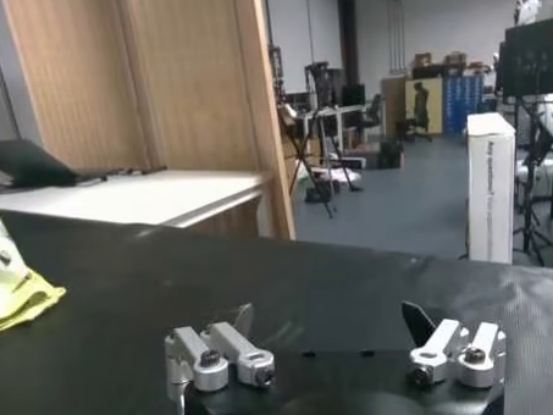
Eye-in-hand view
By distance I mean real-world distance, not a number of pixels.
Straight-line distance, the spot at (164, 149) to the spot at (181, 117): 0.2 m.
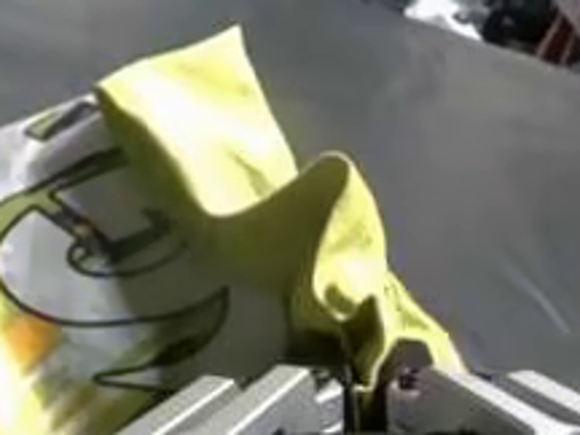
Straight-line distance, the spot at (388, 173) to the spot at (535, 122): 0.2 m.
